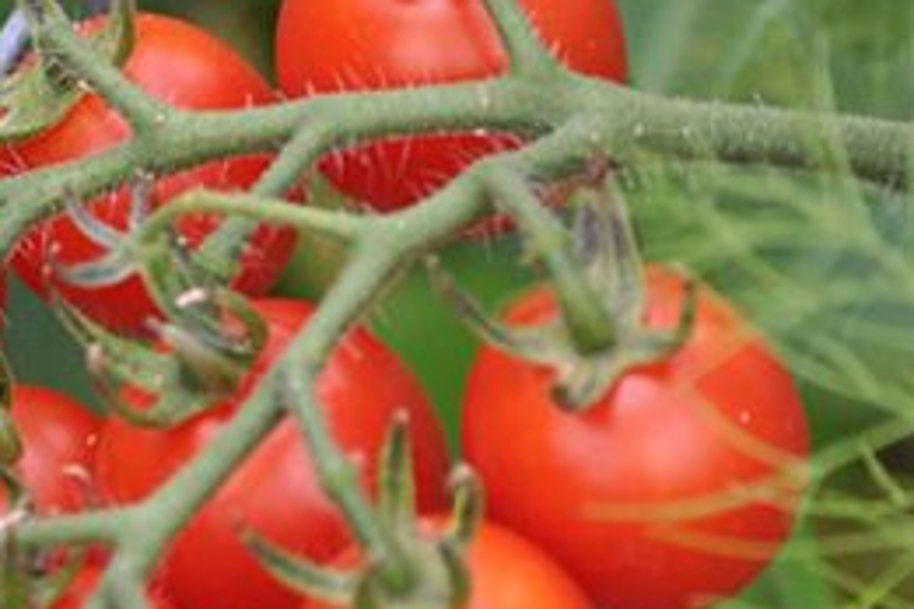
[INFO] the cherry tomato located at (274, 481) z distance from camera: 39 centimetres
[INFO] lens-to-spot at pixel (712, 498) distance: 38 centimetres
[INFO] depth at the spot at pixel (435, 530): 38 centimetres
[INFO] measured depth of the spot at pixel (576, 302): 38 centimetres
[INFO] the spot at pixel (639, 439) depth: 38 centimetres
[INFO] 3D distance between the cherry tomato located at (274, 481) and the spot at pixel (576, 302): 3 centimetres
